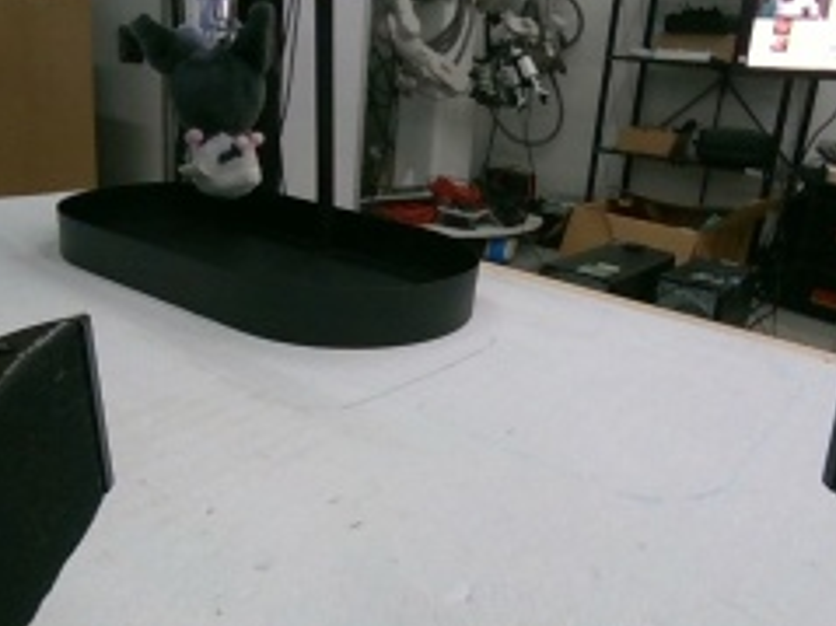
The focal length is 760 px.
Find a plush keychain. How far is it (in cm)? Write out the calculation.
Location: (218, 71)
Endpoints: (202, 34), (217, 194)
Apparent span = √((217 − 202)² + (194 − 34)²) = 161 px
Physical span ≈ 10.8 cm
Distance from the camera = focal length × physical span / apparent span = 760 × 10.8 / 161 = 51.0 cm
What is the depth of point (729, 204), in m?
2.984
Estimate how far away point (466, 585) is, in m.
0.208
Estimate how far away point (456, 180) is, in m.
3.186
